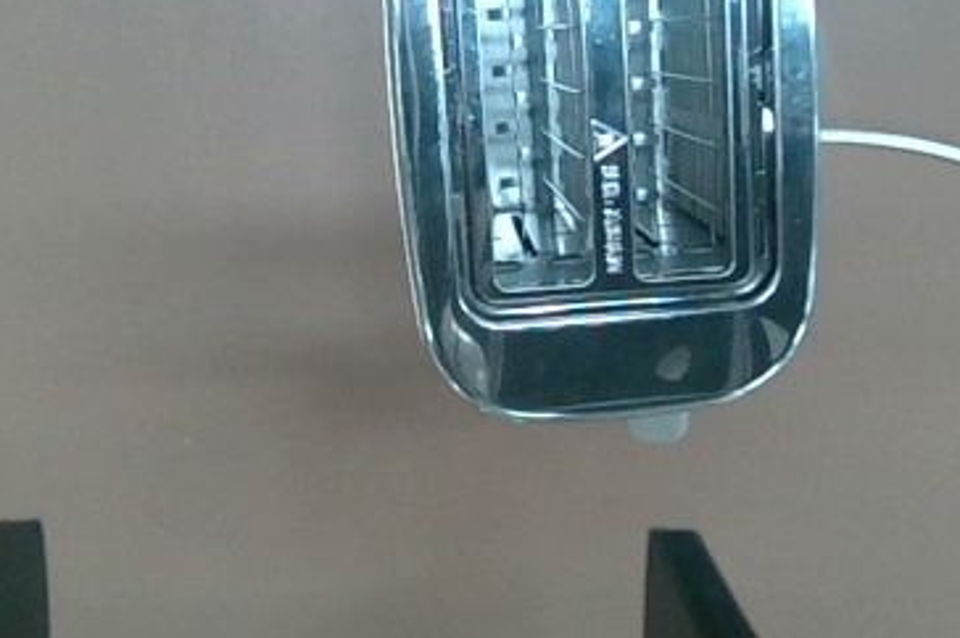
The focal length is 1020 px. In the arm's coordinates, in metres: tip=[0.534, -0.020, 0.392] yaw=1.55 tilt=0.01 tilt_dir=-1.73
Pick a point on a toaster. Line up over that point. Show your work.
Toaster: pixel (602, 72)
Going straight down, the gripper lands at: (404, 207)
Offset right in the picture ≈ 0.076 m
Offset up in the picture ≈ 0.074 m
Picture right, in the arm's axes = (cos(yaw), sin(yaw)) = (cos(1.55), sin(1.55)) = (0.021, 1.000)
Picture up, in the arm's axes = (-sin(yaw), cos(yaw)) = (-1.000, 0.021)
Move = offset right × picture right + offset up × picture up = 0.076 × (0.021, 1.000) + 0.074 × (-1.000, 0.021) = (-0.072, 0.078) m
New position = tip + move = (0.534, -0.020) + (-0.072, 0.078) = (0.462, 0.058) m
Length of the move = √((-0.072)² + 0.078²) = 0.106 m
Already lined up (within 0.02 m)? 0.106 ≥ 0.02, so no
